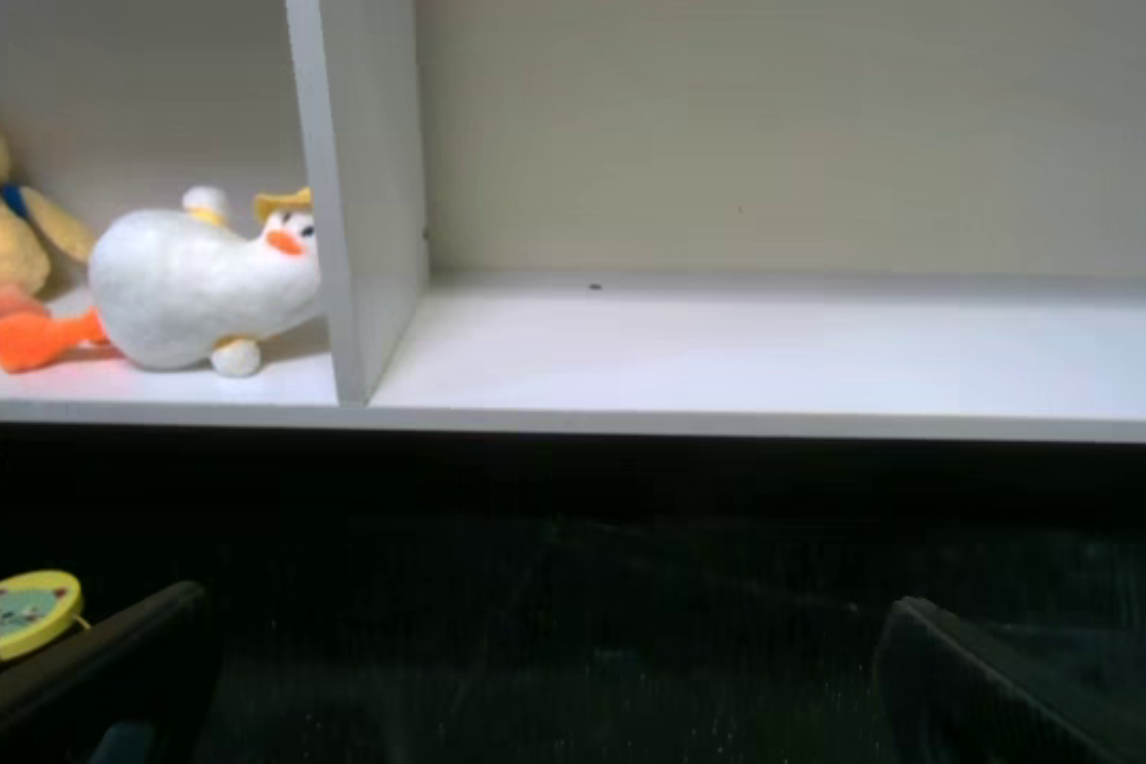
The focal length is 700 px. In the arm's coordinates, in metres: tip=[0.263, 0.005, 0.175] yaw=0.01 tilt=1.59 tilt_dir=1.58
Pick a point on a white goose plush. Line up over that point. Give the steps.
White goose plush: pixel (204, 289)
Going straight down, the gripper lands: below the image
Error right in the image: about -0.163 m
Error up in the image: about 0.228 m
Image right, in the arm's axes = (cos(yaw), sin(yaw)) = (cos(0.01), sin(0.01)) = (1.000, 0.010)
Image up, in the arm's axes = (-sin(yaw), cos(yaw)) = (-0.010, 1.000)
Move = error right * image right + error up * image up = -0.163 * (1.000, 0.010) + 0.228 * (-0.010, 1.000) = (-0.165, 0.226) m
New position = tip + move = (0.263, 0.005) + (-0.165, 0.226) = (0.098, 0.231) m
Length of the move = sqrt((-0.165)^2 + 0.226^2) = 0.280 m
Already lined up (within 0.02 m)? 0.280 >= 0.02, so no
